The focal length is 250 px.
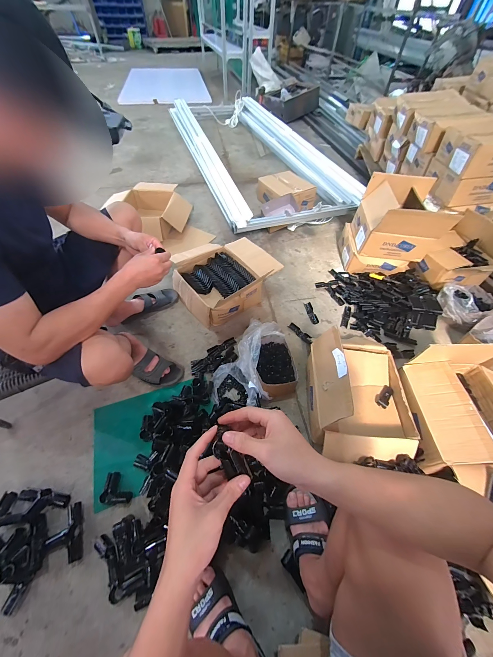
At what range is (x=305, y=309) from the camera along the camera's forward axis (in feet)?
3.870

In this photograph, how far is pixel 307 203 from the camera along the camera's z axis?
1624 millimetres

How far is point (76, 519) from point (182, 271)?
94.3 cm

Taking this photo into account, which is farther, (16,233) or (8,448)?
(8,448)

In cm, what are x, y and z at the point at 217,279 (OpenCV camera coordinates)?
(-13.3, -22.9, 115.8)

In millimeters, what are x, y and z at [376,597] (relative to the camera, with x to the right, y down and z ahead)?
(178, 368, 342)

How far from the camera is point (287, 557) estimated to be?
25.36 inches

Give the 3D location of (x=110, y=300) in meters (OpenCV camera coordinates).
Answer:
(-0.332, -0.069, 0.609)

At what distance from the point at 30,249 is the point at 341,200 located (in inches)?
64.31

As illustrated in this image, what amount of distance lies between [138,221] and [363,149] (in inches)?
74.02

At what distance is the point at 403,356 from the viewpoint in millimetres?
1037

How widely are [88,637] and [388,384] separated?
1.048m

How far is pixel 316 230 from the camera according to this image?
62.31 inches

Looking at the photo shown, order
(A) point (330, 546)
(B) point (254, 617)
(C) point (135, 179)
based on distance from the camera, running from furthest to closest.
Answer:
(C) point (135, 179), (B) point (254, 617), (A) point (330, 546)

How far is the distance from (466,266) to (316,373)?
102.7 cm

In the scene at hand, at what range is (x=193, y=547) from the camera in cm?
28.1

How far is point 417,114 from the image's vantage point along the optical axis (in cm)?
137.4

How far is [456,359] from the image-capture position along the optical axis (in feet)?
2.918

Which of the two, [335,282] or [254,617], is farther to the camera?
[335,282]

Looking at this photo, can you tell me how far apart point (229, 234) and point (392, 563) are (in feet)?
4.978

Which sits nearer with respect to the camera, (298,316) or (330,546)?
(330,546)

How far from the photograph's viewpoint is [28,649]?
1.837 ft

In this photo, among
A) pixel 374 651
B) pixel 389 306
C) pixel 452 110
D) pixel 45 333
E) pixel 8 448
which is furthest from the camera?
pixel 452 110
